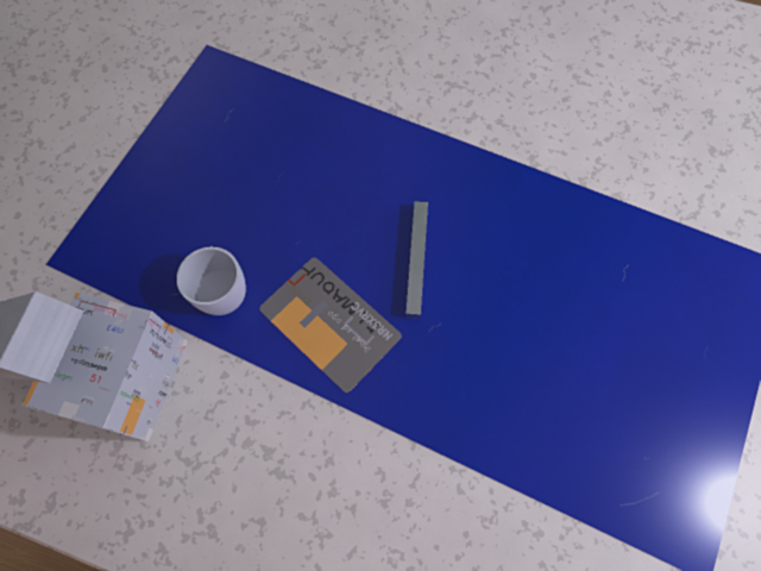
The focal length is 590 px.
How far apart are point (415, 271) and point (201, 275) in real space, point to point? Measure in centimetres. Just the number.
14.9
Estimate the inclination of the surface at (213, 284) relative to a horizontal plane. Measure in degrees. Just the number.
0
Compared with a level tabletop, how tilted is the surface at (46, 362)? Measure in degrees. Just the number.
47
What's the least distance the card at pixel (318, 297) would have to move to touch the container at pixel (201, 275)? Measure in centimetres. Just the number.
1.3
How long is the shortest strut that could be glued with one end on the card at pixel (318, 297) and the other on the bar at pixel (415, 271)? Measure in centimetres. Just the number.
1.0
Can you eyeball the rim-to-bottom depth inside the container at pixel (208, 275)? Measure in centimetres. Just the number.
2.8
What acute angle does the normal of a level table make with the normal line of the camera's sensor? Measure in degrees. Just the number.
21
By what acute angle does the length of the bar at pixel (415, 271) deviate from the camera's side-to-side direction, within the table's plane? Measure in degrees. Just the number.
85
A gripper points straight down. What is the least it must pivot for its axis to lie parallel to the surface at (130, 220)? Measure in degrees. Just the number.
90
